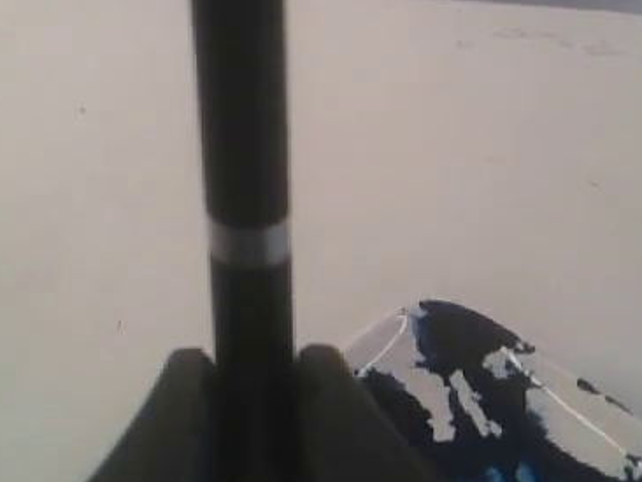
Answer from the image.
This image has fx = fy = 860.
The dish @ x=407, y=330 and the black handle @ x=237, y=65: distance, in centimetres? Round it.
approx. 31 centimetres

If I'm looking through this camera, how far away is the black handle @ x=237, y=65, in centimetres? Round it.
approx. 9 centimetres

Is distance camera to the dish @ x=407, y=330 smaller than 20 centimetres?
no

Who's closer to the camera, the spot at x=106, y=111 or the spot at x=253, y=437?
the spot at x=253, y=437

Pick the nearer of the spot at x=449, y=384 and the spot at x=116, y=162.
the spot at x=449, y=384

